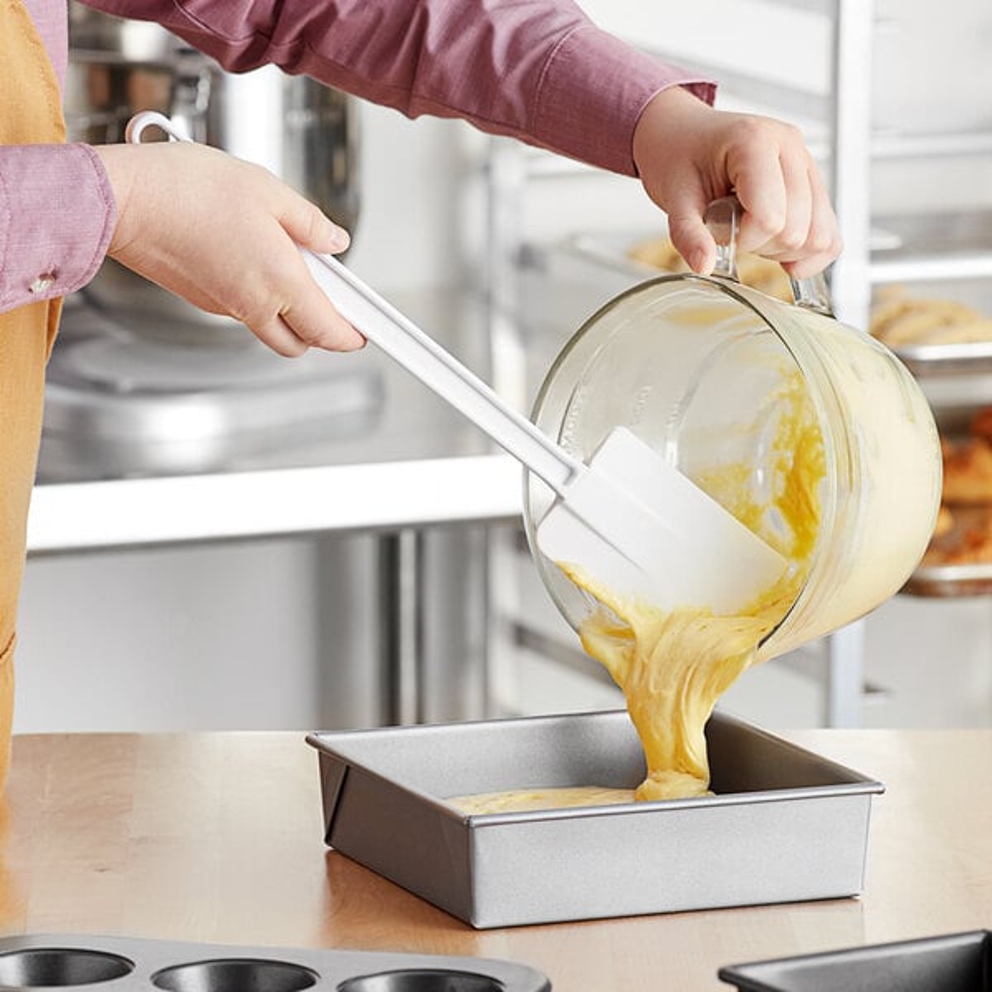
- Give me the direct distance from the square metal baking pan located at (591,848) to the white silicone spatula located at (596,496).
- About 0.16 meters.
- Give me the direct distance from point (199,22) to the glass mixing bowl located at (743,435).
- About 0.42 meters.
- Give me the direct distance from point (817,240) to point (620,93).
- About 0.16 meters.
